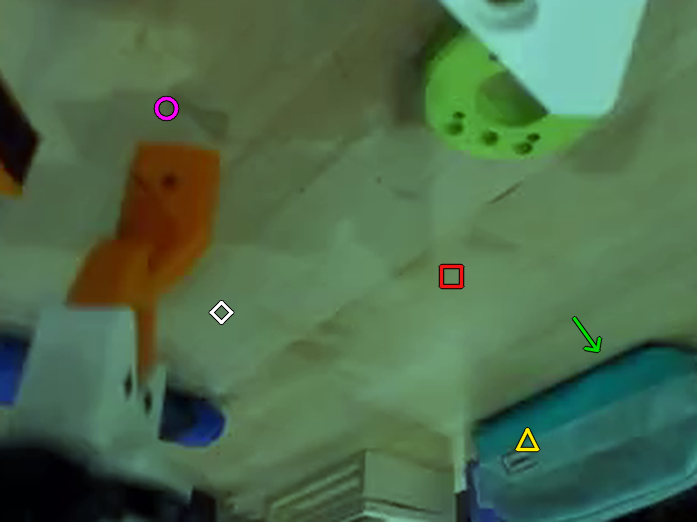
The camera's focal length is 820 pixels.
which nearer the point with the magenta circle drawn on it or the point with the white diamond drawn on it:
The point with the magenta circle drawn on it.
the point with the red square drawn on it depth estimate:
0.535 m.
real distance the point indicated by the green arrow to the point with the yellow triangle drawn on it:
0.113 m.
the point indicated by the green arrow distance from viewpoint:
0.614 m.
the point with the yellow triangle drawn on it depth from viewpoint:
0.683 m.
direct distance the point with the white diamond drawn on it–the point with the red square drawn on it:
0.167 m.
